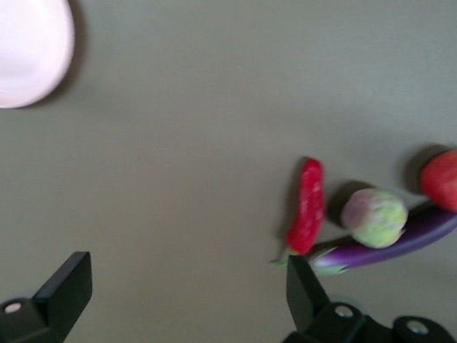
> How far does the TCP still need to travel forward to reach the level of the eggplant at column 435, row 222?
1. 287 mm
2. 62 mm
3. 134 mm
1
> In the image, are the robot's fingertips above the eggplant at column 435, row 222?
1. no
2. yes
1
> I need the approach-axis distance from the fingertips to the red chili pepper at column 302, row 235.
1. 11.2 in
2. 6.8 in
1
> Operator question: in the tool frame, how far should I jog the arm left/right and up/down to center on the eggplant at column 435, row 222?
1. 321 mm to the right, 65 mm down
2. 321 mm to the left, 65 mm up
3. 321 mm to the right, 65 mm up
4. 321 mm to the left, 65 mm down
1
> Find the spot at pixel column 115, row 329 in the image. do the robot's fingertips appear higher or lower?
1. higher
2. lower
1
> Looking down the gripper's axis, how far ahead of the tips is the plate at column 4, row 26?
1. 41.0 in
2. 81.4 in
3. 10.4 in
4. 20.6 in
3
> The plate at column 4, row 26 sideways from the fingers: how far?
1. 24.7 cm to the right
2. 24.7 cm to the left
2
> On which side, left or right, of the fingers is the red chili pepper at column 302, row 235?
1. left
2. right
2
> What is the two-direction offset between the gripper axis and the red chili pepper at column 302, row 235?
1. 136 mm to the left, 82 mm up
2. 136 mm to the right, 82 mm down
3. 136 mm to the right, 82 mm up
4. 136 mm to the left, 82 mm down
2
